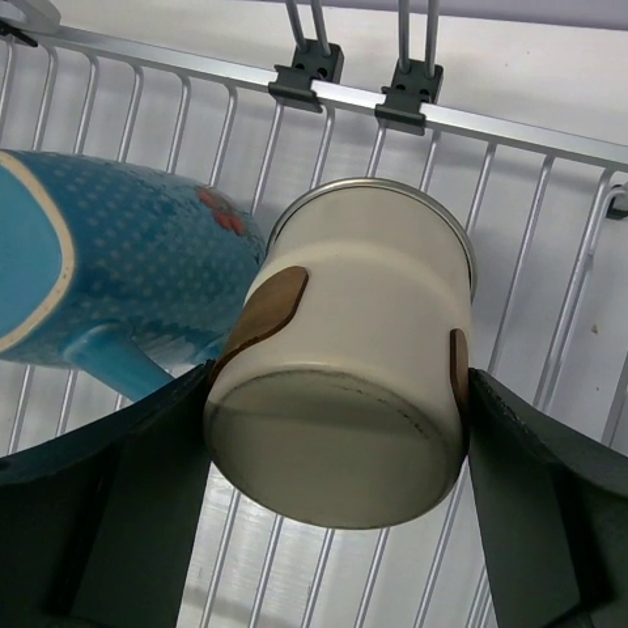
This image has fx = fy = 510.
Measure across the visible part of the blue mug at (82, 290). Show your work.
True size ≈ 6.6 cm
Edge pixels: (60, 367), (119, 164)
Size in the image = sqrt((119 - 60)^2 + (367 - 164)^2) = 211 px
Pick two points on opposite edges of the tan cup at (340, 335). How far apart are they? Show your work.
True size ≈ 9.7 cm
Edge pixels: (329, 528), (349, 179)
Size in the image = sqrt((349 - 329)^2 + (528 - 179)^2) = 350 px
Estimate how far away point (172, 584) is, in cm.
11.1
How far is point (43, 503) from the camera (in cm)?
6.8
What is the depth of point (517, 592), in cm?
9.7
